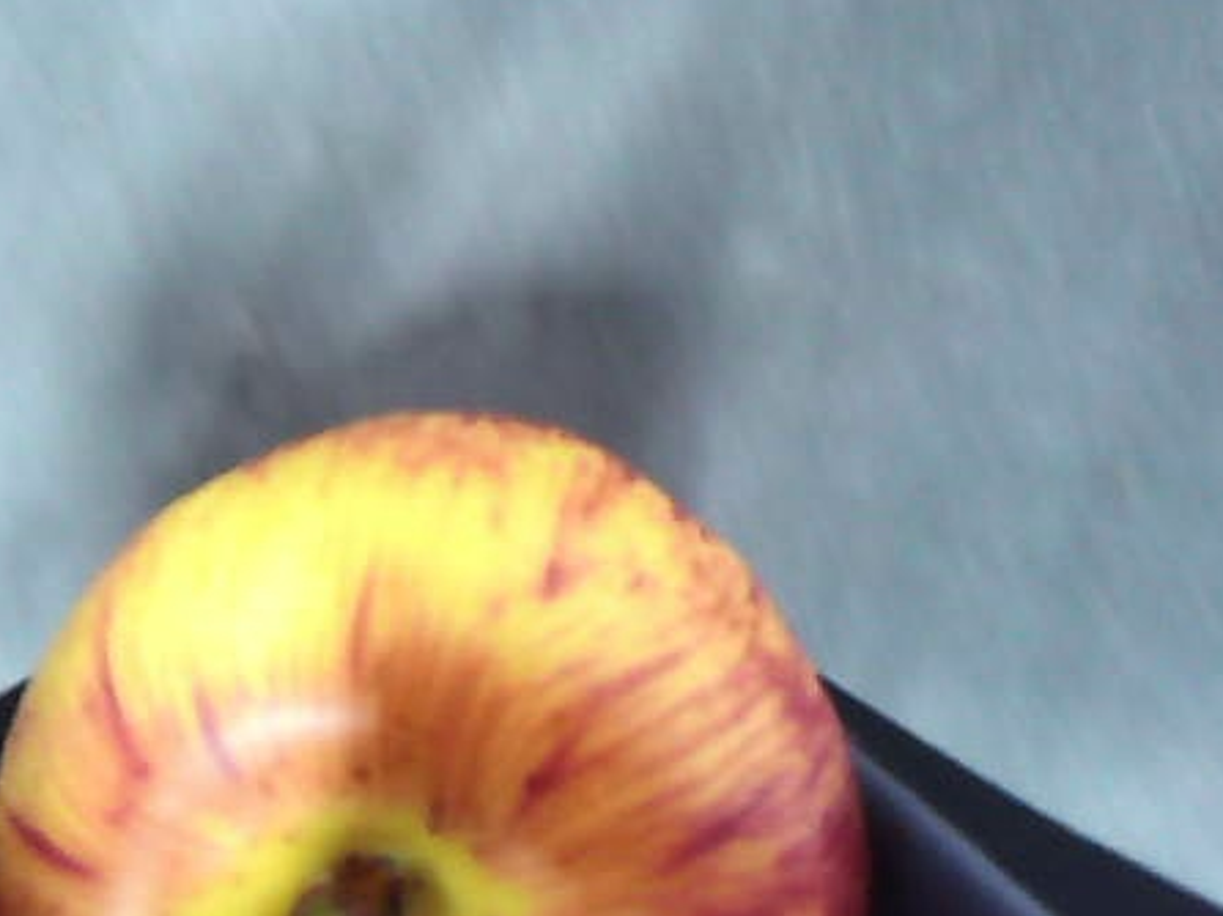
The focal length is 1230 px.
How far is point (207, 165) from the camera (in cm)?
14.3
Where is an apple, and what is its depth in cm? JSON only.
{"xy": [426, 717], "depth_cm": 8.2}
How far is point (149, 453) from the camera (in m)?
0.145
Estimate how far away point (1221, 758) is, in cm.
15.3
